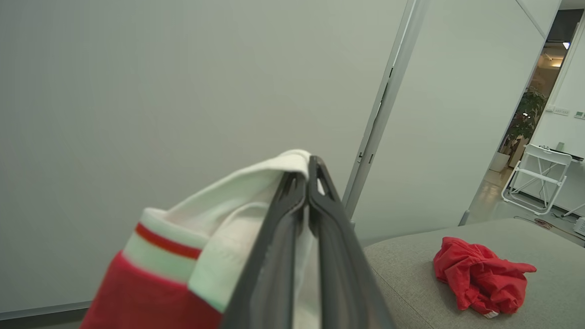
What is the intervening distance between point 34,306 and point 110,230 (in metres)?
0.230

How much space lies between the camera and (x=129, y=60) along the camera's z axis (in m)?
0.412

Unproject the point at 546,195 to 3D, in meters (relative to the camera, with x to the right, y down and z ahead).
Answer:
(2.780, 0.348, 2.501)

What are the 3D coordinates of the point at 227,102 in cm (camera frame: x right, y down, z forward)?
(-14.0, -13.3, 52.1)

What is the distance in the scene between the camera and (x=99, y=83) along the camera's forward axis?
405 mm

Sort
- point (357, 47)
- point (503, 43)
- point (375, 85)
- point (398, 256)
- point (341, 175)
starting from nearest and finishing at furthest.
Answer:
point (398, 256)
point (357, 47)
point (375, 85)
point (341, 175)
point (503, 43)

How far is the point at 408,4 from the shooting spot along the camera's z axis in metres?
0.640

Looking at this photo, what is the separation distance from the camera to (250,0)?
0.457m

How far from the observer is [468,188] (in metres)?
1.268

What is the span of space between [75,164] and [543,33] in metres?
1.834

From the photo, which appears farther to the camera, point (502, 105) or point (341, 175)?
point (502, 105)

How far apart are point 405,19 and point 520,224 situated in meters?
0.884

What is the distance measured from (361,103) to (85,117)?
642mm

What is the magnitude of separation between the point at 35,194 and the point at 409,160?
3.420 ft

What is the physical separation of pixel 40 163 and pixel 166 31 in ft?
1.041

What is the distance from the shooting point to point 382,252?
1.890ft

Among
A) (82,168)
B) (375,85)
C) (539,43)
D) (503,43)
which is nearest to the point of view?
(82,168)

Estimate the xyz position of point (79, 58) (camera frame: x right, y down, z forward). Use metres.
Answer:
(-0.344, -0.171, 0.378)

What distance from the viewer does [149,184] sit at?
51.6 centimetres

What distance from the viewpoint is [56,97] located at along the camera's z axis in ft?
1.266

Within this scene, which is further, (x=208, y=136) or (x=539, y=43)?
(x=539, y=43)

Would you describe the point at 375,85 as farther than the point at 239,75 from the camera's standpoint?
Yes

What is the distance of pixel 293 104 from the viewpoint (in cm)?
60.1
